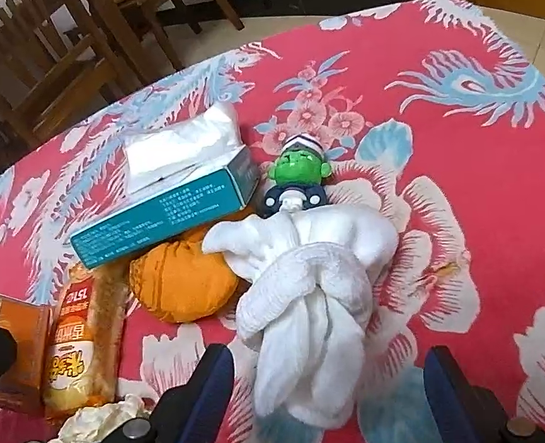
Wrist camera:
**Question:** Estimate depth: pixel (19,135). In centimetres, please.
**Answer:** 93.0 cm

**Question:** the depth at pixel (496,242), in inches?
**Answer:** 5.2 in

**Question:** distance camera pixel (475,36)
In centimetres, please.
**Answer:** 21.7 cm

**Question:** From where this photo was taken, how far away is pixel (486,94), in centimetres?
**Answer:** 18.1 cm

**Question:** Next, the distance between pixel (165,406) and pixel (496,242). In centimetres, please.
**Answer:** 12.9 cm

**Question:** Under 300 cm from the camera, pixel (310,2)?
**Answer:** yep

